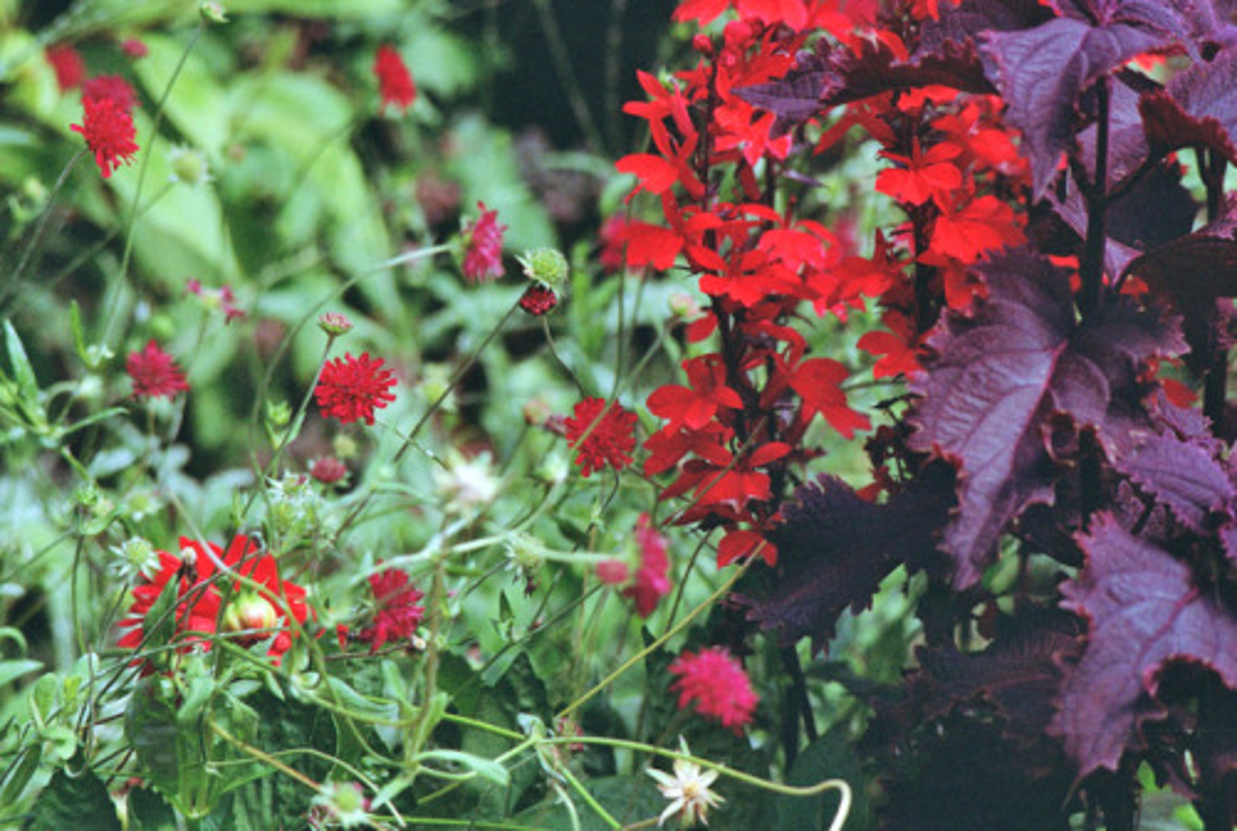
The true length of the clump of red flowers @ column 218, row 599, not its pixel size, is 3 in.
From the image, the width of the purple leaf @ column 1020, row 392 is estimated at 3 in.
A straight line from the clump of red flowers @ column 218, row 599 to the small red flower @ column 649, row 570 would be 9 in long.
